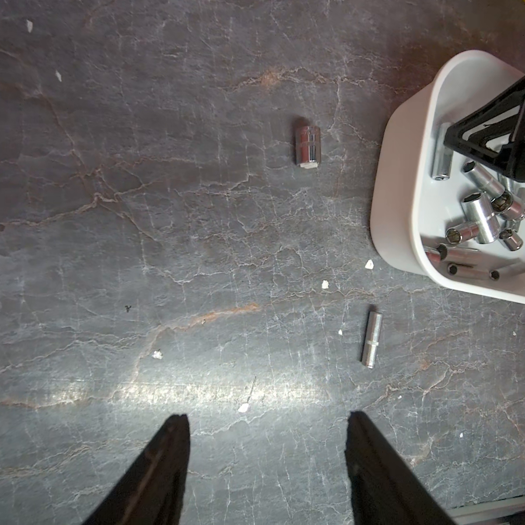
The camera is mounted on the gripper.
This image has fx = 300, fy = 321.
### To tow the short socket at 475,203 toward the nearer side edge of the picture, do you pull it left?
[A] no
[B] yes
A

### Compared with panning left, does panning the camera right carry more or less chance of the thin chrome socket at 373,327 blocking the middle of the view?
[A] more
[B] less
A

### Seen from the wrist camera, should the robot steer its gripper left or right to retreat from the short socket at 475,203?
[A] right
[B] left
B

